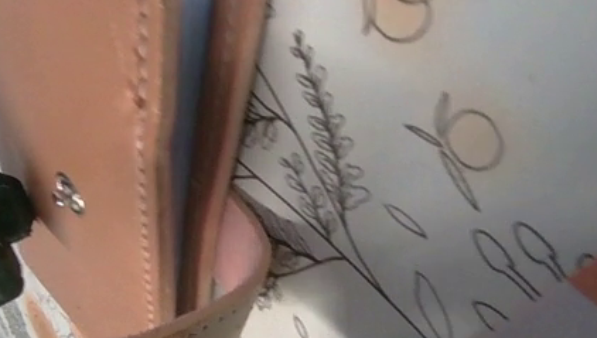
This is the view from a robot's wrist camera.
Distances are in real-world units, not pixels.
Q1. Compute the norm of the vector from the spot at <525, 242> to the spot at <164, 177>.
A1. Around 4.9 centimetres, point to point.

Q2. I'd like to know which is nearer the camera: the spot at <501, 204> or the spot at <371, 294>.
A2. The spot at <501, 204> is closest.

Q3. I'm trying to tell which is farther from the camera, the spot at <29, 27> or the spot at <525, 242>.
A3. The spot at <29, 27>, it's more distant.

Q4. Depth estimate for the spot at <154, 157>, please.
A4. 8.3 centimetres or so.

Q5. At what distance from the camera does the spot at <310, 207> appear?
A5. The depth is 9.2 centimetres.

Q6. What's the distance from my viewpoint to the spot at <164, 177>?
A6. It's roughly 8.7 centimetres from the lens.

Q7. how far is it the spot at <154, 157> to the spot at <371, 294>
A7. Around 3.7 centimetres, point to point.

